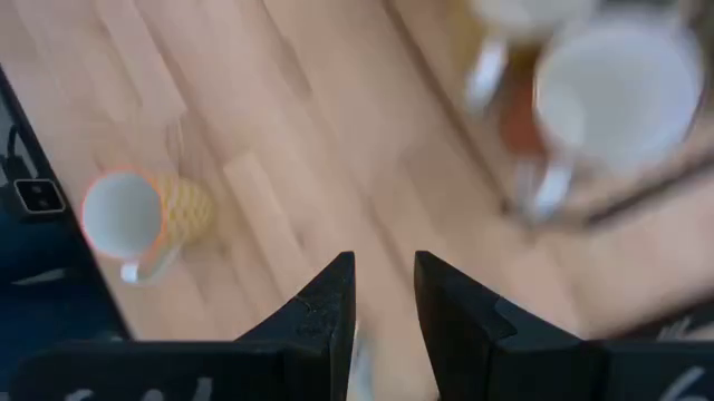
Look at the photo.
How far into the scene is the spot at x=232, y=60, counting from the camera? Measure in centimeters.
41.8 centimeters
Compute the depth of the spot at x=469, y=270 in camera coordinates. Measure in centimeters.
38.3 centimeters
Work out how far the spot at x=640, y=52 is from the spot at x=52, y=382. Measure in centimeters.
28.7 centimeters
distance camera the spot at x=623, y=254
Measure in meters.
0.362 meters
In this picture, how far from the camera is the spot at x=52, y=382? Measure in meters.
0.037 meters
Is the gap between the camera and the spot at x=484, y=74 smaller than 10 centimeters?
no
